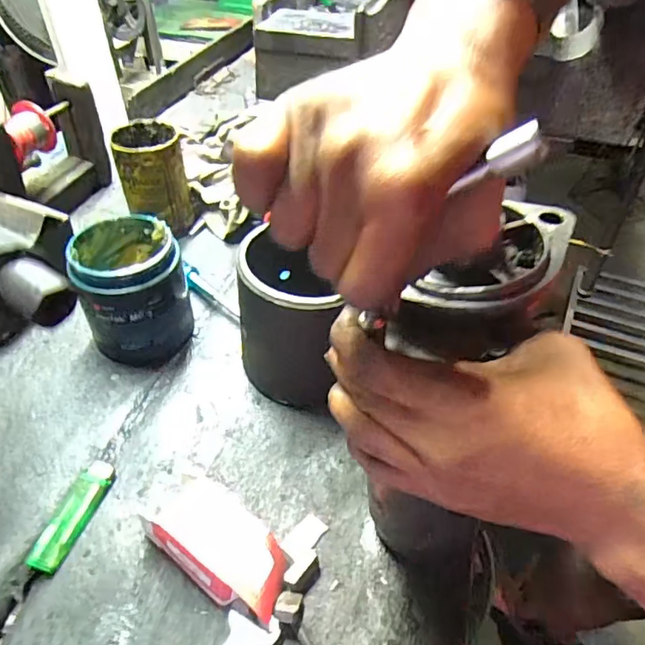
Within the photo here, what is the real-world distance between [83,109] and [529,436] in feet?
2.067

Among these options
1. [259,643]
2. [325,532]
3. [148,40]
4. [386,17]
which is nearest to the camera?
[259,643]

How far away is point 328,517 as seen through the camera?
0.386m

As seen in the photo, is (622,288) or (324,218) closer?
(324,218)

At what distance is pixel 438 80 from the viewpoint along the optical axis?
7.42 inches

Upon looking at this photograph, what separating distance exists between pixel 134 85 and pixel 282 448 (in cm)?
104.3

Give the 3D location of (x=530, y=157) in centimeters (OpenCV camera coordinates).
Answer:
(7.3, -5.8, 18.2)

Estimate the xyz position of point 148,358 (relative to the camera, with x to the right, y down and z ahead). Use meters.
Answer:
(-0.159, 0.033, 0.473)

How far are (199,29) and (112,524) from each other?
1.408 metres

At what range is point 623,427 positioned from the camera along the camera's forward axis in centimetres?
21.2

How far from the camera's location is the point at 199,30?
1407 mm

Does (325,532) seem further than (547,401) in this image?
Yes

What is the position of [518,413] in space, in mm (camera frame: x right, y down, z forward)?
(79, 36, 209)

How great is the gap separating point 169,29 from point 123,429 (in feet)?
4.328

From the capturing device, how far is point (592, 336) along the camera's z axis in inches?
54.82

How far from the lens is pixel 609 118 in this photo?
0.661m

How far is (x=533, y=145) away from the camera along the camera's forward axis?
0.180m

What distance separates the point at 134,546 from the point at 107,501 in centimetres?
4.1

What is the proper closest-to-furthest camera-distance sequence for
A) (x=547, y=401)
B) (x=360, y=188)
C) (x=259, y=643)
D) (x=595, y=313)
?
(x=360, y=188), (x=547, y=401), (x=259, y=643), (x=595, y=313)

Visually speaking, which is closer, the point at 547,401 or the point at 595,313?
the point at 547,401

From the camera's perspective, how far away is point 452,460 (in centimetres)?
21.8

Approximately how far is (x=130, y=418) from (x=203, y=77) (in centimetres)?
73.7

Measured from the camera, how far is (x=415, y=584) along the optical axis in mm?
352
